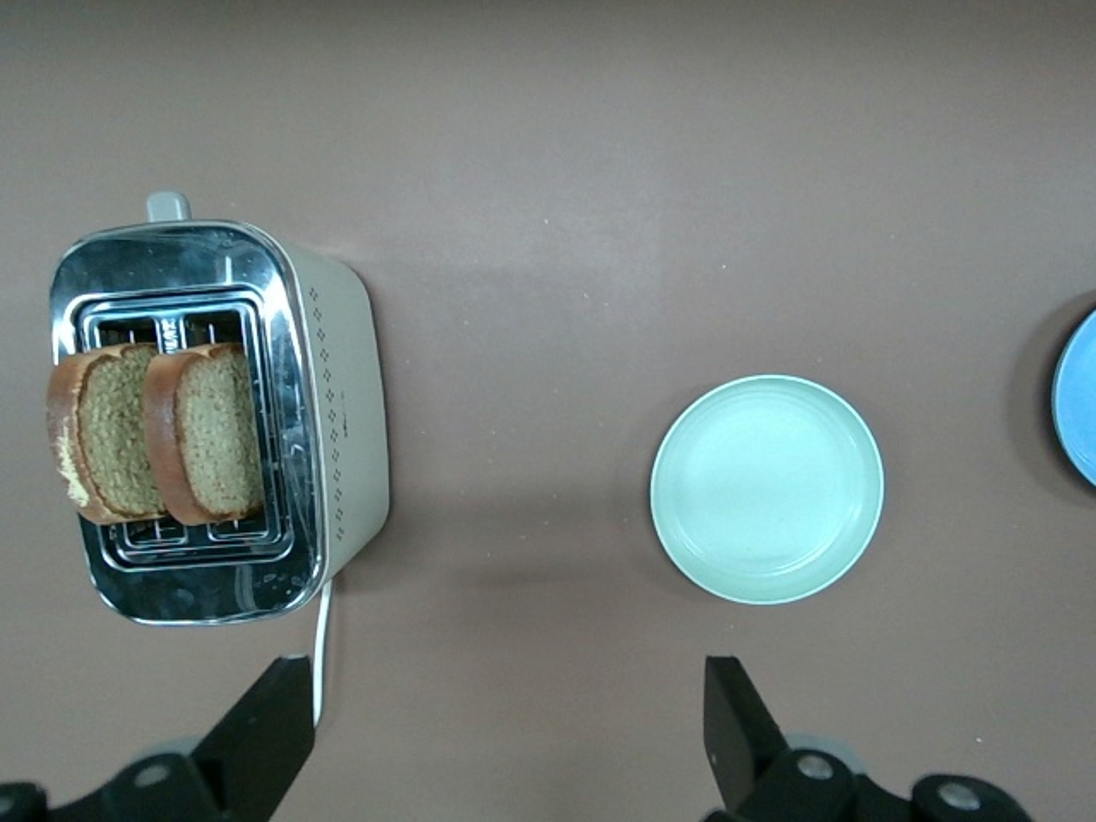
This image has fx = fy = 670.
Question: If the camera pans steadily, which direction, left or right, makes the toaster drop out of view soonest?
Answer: right

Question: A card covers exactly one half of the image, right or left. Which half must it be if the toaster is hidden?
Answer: left

